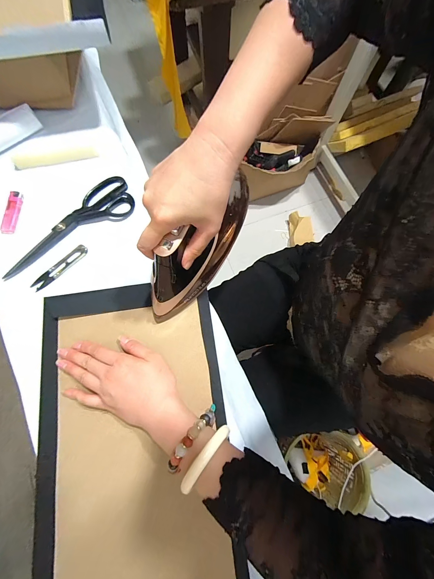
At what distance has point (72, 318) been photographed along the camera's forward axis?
0.361 m

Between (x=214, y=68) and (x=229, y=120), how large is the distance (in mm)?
937

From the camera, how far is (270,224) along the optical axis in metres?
1.251

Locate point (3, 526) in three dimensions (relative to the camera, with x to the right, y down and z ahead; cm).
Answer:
(-26.5, 29.5, 29.5)

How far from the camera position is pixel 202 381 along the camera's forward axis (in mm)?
342

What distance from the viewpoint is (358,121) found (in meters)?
1.100

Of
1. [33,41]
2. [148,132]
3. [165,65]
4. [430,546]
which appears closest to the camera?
[430,546]

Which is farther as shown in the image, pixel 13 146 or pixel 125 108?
pixel 125 108

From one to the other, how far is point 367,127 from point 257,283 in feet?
3.656

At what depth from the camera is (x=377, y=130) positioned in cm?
106.9

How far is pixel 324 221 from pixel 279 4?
1151 mm

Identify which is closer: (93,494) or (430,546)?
(430,546)

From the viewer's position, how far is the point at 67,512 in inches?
11.20

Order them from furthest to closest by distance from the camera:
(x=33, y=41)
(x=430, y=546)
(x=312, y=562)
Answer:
1. (x=33, y=41)
2. (x=312, y=562)
3. (x=430, y=546)

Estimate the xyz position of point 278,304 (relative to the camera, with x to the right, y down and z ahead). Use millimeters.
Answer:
(126, 33, 485)

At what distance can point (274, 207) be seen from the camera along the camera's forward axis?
1290mm

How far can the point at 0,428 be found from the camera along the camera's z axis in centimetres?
33.2

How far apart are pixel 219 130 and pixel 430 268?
0.680ft

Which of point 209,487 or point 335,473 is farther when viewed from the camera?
point 335,473

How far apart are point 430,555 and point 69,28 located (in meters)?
0.692

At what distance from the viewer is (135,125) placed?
4.365 ft

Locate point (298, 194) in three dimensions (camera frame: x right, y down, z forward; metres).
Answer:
(0.444, -0.512, 1.299)

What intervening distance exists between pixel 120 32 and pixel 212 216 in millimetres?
2067
